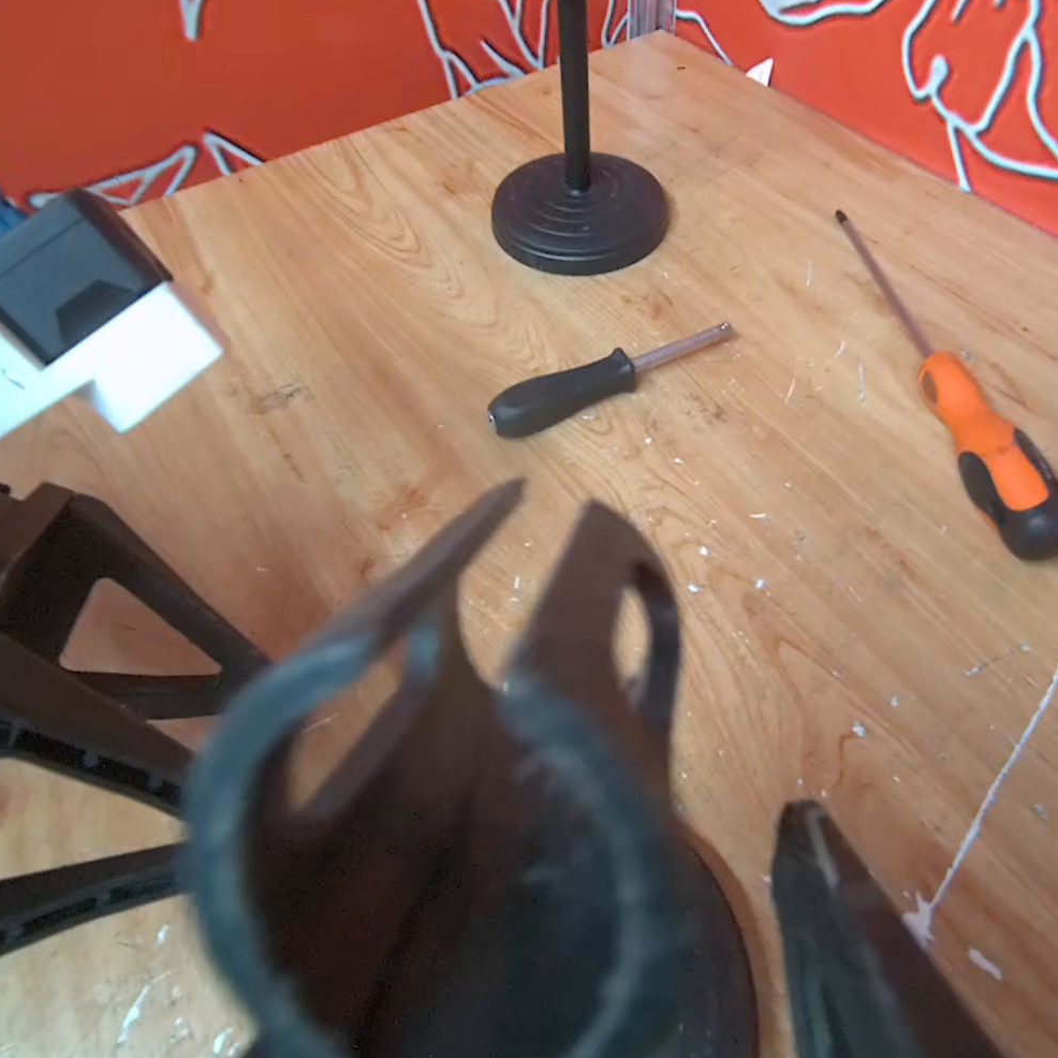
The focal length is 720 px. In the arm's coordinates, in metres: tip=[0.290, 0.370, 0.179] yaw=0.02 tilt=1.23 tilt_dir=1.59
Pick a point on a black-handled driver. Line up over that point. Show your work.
Black-handled driver: pixel (570, 393)
Where the gripper would land: (625, 846)
Offset right in the picture ~ -0.027 m
Offset up in the picture ~ 0.236 m
Picture right, in the arm's axes = (cos(yaw), sin(yaw)) = (cos(0.02), sin(0.02)) = (1.000, 0.020)
Picture up, in the arm's axes = (-sin(yaw), cos(yaw)) = (-0.020, 1.000)
Move = offset right * picture right + offset up * picture up = -0.027 * (1.000, 0.020) + 0.236 * (-0.020, 1.000) = (-0.032, 0.235) m
Target = tip + move = (0.290, 0.370) + (-0.032, 0.235) = (0.258, 0.605) m
Length of the move = sqrt((-0.032)**2 + 0.235**2) = 0.237 m
Lined up to begin with (within 0.02 m)? 0.237 >= 0.02, so no
